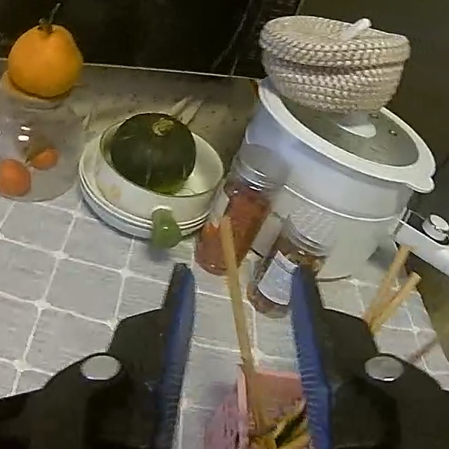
### If the green squash must leave the photo by the nearest side, which way does it travel, right or left?
Left.

### If the green squash slid sideways at a constant speed, which way, left or right, would get it out of the photo sooner?
Left.

